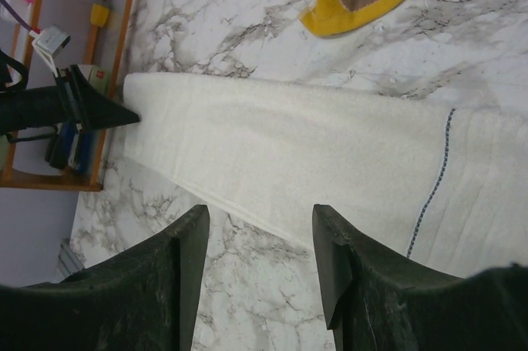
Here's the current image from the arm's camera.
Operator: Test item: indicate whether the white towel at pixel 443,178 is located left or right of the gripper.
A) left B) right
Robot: B) right
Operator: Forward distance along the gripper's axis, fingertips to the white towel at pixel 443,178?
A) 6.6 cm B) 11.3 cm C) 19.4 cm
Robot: A) 6.6 cm
